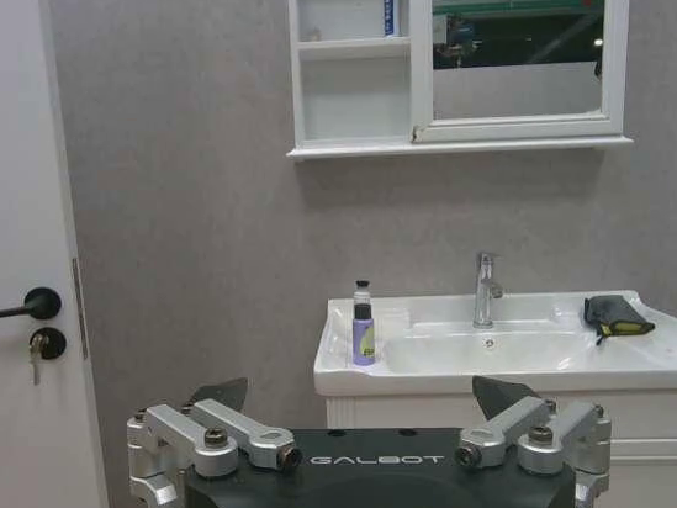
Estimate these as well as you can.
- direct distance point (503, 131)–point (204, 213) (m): 0.77
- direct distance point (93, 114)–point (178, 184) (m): 0.28
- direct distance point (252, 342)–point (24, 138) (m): 0.76
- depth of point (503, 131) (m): 1.12
